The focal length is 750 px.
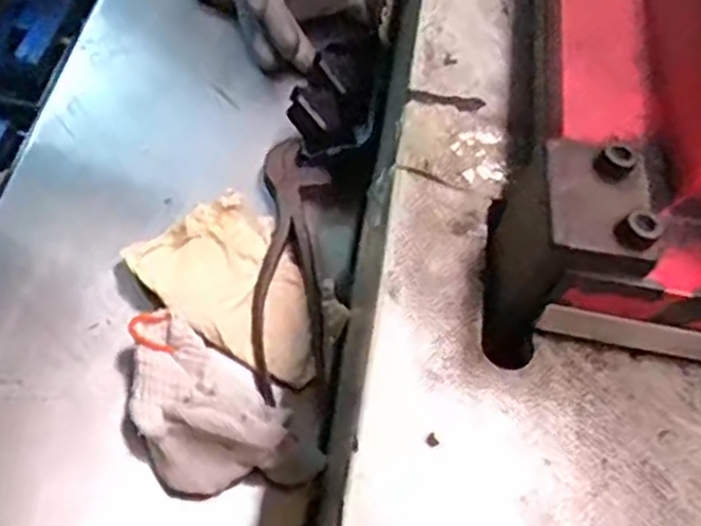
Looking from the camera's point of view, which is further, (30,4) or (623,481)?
(30,4)

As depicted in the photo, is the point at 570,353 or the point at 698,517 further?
the point at 570,353

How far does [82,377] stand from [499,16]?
0.986 ft

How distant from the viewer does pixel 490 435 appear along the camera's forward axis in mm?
266

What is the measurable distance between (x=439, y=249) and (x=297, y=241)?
0.615 feet

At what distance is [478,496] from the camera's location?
25.4cm

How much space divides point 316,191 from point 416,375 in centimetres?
25.7

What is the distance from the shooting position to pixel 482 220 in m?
0.316

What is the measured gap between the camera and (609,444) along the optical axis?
0.270 meters

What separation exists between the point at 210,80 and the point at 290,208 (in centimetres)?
13.7

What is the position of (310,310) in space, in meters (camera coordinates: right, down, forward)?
(-0.024, 0.028, 0.452)

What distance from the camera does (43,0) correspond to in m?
0.597

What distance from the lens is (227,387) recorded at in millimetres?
395

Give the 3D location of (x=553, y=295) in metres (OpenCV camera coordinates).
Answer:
(0.070, 0.011, 0.262)

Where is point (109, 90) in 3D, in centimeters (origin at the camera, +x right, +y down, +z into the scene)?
(-17.2, -12.3, 52.8)

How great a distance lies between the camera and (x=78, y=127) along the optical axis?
1.695 feet

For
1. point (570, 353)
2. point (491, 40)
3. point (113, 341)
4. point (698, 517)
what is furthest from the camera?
point (113, 341)

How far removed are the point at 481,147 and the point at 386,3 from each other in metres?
0.283

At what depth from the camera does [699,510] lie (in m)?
0.262

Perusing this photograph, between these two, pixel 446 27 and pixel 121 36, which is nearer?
pixel 446 27

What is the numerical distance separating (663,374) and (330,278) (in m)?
0.227

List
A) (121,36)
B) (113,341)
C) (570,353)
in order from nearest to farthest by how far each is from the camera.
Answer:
(570,353) → (113,341) → (121,36)

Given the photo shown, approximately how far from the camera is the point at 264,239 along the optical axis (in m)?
0.473
